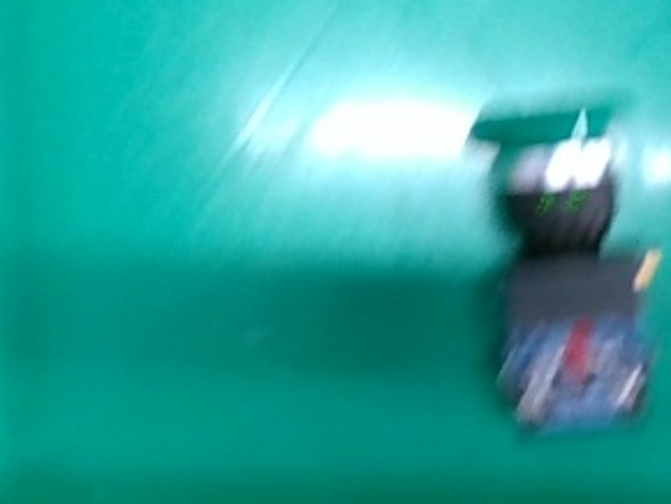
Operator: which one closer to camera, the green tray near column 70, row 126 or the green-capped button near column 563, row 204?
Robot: green-capped button
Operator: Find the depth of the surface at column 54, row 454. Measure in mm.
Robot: 249
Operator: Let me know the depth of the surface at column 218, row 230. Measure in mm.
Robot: 244
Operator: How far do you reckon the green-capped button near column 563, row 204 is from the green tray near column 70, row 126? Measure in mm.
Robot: 129
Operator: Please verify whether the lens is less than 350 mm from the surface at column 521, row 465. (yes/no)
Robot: yes
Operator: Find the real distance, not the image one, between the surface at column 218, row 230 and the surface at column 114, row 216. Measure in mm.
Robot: 27
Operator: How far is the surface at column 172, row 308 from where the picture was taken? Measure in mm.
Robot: 245
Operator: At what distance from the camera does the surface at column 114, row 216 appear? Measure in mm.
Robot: 246
